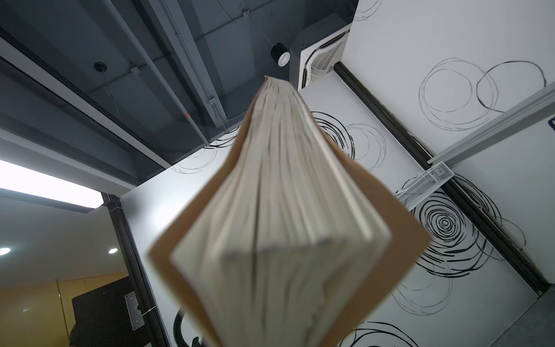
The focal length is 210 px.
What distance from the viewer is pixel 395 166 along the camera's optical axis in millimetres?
772

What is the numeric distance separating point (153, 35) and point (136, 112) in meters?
1.007

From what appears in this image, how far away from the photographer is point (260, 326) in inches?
2.77

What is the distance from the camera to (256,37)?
2828 mm

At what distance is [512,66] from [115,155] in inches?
140.72

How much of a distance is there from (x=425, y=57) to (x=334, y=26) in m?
2.405

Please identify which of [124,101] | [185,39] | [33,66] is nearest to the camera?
[33,66]

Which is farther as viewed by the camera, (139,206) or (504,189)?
(139,206)

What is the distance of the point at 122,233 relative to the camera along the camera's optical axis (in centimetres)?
69.8

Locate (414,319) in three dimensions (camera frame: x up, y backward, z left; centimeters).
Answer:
(-40.5, -62.0, -40.4)

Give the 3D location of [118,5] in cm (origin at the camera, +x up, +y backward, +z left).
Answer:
(145.6, -186.6, 147.7)

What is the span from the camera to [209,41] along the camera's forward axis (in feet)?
8.317

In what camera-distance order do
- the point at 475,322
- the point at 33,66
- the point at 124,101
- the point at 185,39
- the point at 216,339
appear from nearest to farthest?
the point at 216,339 < the point at 475,322 < the point at 33,66 < the point at 185,39 < the point at 124,101

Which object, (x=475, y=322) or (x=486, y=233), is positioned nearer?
(x=475, y=322)

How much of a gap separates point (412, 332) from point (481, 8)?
786mm

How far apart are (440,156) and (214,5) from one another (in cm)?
262.8

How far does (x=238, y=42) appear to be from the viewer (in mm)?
2746

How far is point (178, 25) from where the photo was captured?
1870mm

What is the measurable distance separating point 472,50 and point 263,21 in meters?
2.806

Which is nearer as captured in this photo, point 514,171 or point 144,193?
point 514,171

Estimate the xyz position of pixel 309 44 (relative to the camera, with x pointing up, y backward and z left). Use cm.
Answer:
(144.2, -245.5, -38.3)

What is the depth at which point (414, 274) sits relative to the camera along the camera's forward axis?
0.660m

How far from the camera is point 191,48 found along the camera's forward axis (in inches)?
82.92
